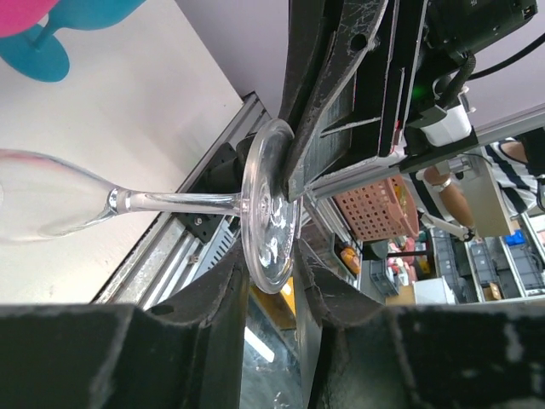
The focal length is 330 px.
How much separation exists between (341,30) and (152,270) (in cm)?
35.0

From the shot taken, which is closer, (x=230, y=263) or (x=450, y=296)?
(x=230, y=263)

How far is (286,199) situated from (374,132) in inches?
3.02

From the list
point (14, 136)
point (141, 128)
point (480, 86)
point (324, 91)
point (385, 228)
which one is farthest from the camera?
point (385, 228)

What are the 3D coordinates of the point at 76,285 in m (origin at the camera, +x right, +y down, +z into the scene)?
(-0.199, 0.081, 0.328)

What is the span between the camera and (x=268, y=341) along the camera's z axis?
54.5cm

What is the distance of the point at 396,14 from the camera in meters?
0.162

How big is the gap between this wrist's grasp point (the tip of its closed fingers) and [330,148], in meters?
0.060

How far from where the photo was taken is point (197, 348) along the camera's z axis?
0.161 ft

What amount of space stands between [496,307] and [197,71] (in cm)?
65.2

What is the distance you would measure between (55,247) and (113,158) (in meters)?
0.132

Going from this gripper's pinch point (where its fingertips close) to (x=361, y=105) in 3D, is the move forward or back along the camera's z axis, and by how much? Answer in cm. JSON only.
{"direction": "forward", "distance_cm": 3.3}

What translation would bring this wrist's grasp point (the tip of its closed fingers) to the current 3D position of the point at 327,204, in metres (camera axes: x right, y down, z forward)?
(0.147, -0.021, 0.768)

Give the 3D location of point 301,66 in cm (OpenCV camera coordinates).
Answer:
(1.3, -6.7, 16.0)

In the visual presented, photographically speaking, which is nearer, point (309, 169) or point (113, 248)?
point (309, 169)

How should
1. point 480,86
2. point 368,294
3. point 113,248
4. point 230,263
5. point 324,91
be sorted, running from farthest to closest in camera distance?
point 368,294
point 480,86
point 113,248
point 324,91
point 230,263

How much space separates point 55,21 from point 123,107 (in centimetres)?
13.6

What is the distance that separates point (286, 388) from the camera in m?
0.548

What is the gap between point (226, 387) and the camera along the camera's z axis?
0.073 m

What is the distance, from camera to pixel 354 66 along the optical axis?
0.150 meters

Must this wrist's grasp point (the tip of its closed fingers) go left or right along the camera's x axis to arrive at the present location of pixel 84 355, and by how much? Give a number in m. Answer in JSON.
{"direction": "left", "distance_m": 0.016}

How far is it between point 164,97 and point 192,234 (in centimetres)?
22.1

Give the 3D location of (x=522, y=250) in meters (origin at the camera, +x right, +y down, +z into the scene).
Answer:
(2.906, 0.539, 3.849)

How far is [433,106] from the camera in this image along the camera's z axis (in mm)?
279

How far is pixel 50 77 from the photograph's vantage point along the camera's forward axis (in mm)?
369

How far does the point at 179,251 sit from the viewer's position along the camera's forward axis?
44.8cm

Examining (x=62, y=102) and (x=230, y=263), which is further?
(x=62, y=102)
